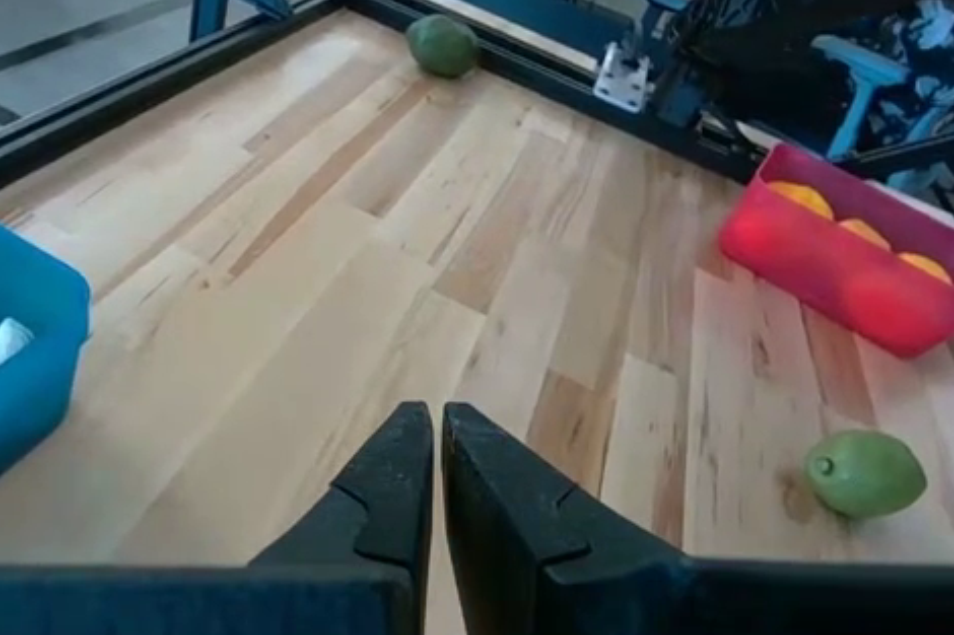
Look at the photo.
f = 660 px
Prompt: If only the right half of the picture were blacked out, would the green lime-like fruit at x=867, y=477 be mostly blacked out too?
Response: Yes.

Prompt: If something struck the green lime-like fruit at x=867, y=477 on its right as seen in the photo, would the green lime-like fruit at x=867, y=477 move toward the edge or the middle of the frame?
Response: The middle.

